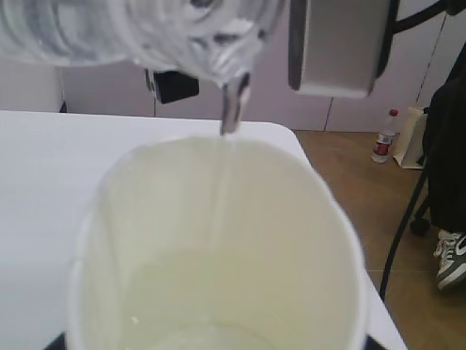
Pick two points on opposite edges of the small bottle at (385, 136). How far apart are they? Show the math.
True size ≈ 26.2 cm
Opposite edges: (377, 161), (395, 109)
Apparent size = √((395 − 377)² + (161 − 109)²) = 55 px
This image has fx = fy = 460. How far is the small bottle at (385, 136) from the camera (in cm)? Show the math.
Depth = focal length × true size / apparent size = 460 × 26.2 / 55 = 219.1 cm
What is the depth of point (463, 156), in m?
1.387
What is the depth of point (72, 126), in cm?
47.7
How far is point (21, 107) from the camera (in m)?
1.435
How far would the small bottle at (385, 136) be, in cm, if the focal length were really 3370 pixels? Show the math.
Depth = focal length × true size / apparent size = 3370 × 26.2 / 55 = 1605.3 cm
